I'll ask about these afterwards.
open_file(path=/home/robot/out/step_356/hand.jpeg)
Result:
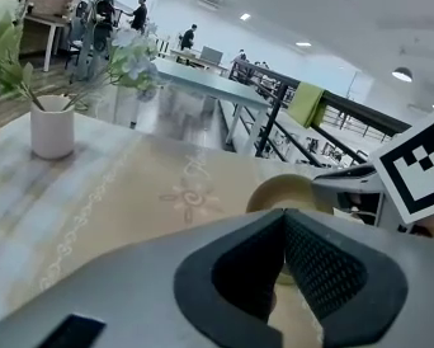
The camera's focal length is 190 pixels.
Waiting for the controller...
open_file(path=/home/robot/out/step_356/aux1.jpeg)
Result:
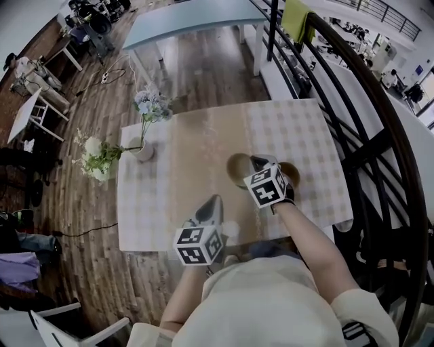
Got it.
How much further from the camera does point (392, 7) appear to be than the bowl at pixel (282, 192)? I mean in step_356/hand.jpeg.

1.373 meters.

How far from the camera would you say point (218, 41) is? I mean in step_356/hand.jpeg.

4.121 meters.

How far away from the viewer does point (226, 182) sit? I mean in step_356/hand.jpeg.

0.437 meters.

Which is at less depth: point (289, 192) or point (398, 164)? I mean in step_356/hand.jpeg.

Point (398, 164).

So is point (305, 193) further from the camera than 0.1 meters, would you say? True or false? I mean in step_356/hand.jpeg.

True.

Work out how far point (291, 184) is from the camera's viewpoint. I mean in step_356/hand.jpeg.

0.241 meters.

